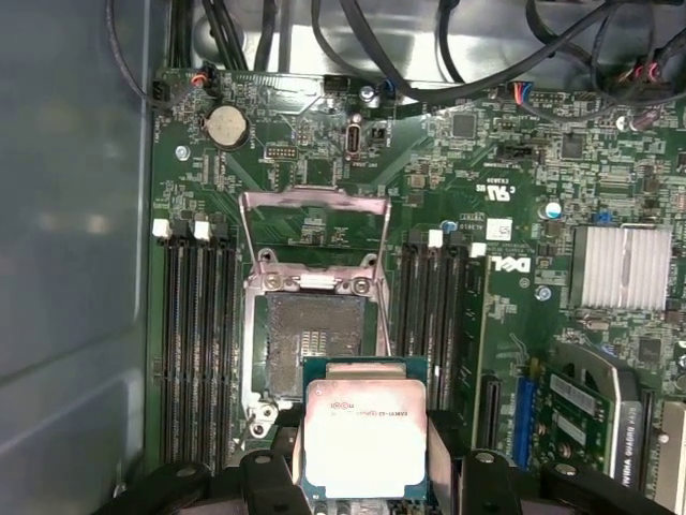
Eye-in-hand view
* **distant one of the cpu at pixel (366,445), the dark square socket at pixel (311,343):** The dark square socket.
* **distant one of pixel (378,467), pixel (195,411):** Pixel (195,411).
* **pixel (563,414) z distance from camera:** 19.0 cm.
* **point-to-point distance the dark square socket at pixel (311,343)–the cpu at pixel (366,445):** 8.7 cm.
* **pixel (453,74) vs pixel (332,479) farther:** Pixel (453,74).
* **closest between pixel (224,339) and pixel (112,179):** Pixel (112,179).
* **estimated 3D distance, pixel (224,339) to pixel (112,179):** 9.6 cm.
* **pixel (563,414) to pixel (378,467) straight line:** 9.8 cm.
